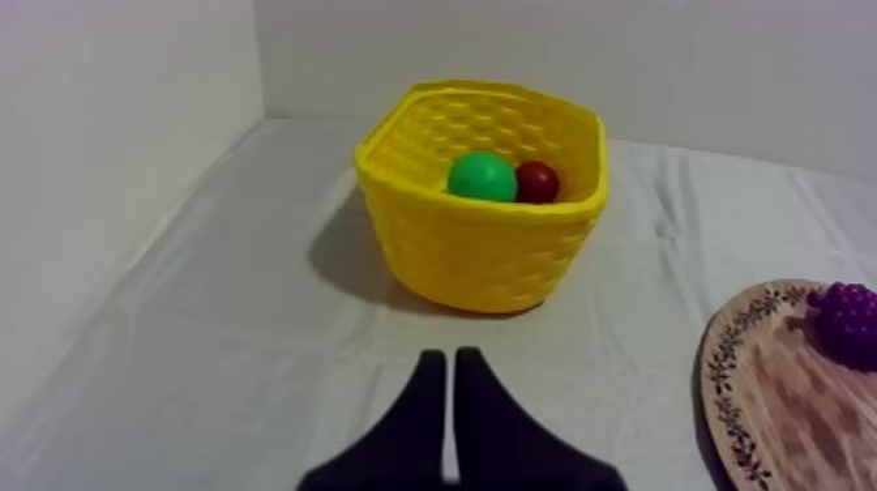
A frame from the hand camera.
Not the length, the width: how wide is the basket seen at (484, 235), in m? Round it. About 0.17 m
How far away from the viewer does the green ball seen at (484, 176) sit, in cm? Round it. About 46 cm
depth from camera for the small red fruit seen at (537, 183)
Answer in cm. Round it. About 48 cm
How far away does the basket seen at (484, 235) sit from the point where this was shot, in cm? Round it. About 33 cm
